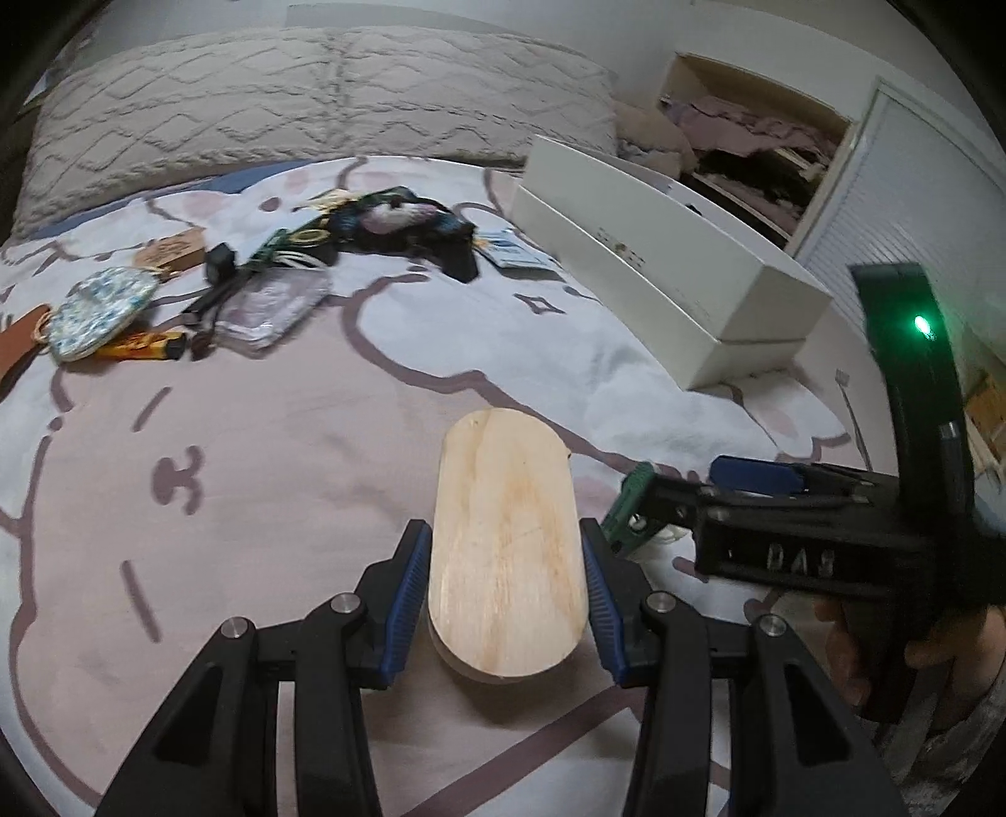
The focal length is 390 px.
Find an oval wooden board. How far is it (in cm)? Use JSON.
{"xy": [508, 582], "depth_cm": 9.4}
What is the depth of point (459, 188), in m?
0.40
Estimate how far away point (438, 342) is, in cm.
21.9
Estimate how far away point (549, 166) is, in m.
0.33
